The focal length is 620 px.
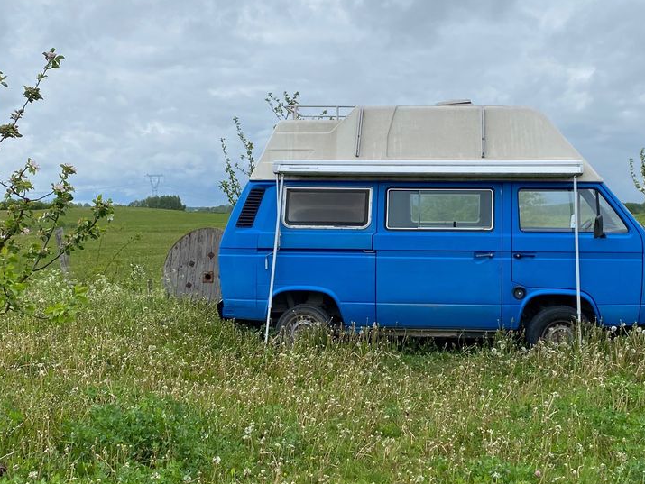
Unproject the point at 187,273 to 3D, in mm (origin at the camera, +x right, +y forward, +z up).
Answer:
(-2407, 11677, -581)

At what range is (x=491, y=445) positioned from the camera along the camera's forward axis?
4444 mm

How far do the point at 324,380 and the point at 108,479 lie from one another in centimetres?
250

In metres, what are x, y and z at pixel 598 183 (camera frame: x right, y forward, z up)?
(3.31, 7.01, 0.71)

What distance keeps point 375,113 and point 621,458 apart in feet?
17.8

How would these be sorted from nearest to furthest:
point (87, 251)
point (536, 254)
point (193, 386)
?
point (193, 386)
point (536, 254)
point (87, 251)

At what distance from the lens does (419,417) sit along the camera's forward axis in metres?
5.24

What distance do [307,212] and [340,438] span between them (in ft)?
11.7

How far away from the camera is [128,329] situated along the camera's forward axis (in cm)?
835

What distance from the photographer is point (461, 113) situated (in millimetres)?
7882

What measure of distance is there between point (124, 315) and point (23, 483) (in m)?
5.14

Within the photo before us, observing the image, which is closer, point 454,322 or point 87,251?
point 454,322

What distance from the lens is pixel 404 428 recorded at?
4.98m

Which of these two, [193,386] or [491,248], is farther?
[491,248]

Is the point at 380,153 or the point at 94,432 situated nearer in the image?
the point at 94,432

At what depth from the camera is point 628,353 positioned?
257 inches

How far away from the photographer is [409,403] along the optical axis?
5523mm

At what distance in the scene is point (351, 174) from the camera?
24.6 ft

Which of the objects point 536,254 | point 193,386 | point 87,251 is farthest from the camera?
point 87,251

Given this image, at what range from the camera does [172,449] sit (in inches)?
182

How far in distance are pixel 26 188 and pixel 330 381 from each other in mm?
3139

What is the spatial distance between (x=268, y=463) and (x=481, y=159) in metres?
4.47

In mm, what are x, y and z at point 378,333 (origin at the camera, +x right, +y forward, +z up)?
(702, 7530, -1122)
